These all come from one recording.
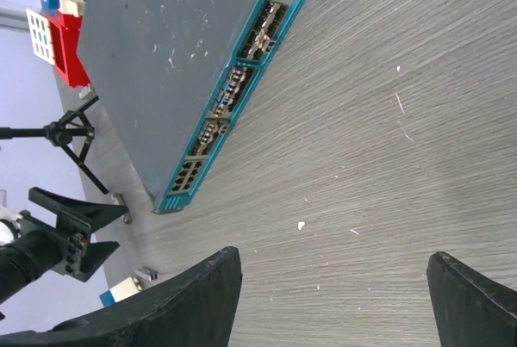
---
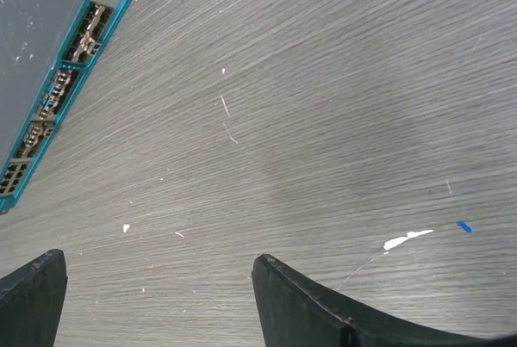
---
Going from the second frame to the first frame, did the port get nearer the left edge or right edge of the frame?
right edge

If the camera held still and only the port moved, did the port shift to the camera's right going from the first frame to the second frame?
no

